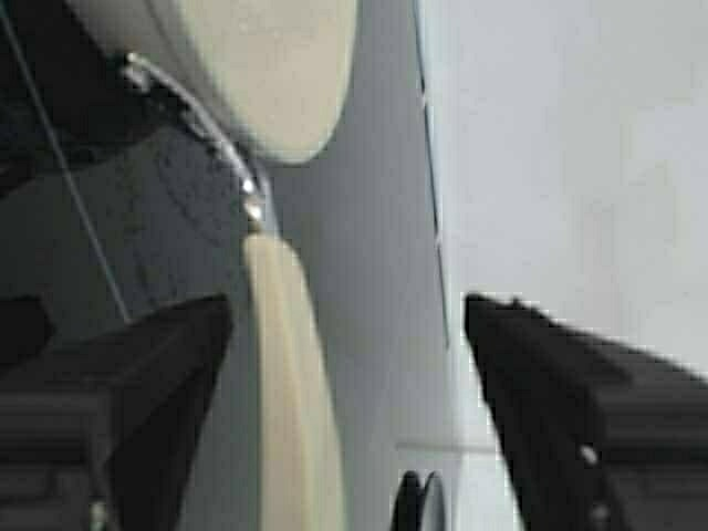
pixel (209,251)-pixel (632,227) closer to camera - pixel (209,251)
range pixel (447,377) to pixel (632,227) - 9.5 inches
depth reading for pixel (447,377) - 31.0 inches
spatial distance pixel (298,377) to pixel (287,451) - 0.6 inches
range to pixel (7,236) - 5.5 inches
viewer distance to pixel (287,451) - 5.3 inches
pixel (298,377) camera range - 5.5 inches
